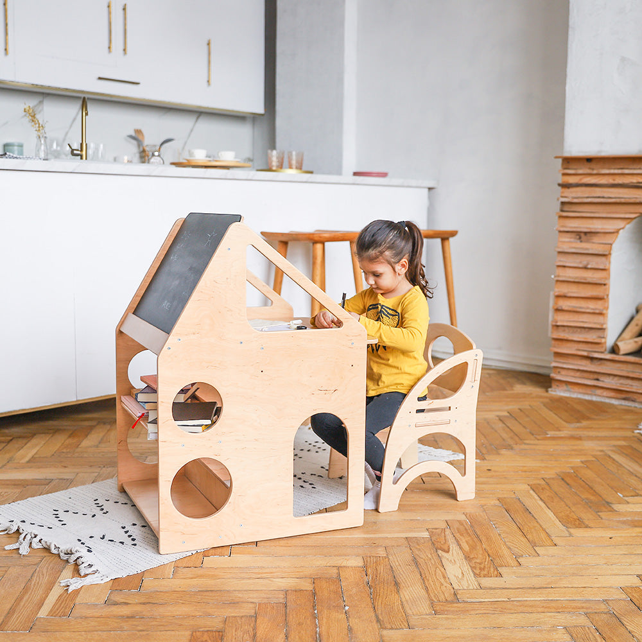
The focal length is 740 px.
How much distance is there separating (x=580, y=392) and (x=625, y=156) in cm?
110

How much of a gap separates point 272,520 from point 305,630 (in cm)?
42

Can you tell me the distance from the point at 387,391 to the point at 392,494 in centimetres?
31

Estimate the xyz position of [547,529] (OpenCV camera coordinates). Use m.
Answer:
(0.62, 0.57, 2.02)

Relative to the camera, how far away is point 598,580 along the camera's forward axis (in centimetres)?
174

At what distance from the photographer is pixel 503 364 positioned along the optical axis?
4.16 m

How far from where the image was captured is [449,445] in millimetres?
2770

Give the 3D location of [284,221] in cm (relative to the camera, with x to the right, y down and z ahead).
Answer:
(-17, -47, 351)

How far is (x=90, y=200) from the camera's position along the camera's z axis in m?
2.86

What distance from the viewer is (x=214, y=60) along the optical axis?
4777 mm

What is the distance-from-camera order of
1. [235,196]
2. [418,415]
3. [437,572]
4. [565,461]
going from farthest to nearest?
[235,196] → [565,461] → [418,415] → [437,572]

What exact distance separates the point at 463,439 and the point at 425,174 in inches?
101

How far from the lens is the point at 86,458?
2543 millimetres

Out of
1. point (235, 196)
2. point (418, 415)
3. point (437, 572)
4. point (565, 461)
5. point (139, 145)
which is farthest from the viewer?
point (139, 145)

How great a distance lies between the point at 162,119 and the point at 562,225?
9.11 feet

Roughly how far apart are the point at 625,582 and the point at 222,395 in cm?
104

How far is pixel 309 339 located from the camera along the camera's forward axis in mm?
1895

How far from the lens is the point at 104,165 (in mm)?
2865

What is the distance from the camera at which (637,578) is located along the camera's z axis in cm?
175

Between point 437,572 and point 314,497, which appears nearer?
point 437,572

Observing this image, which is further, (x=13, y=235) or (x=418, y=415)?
(x=13, y=235)

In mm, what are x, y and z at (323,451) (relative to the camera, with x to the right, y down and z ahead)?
(8, 466, 2666)
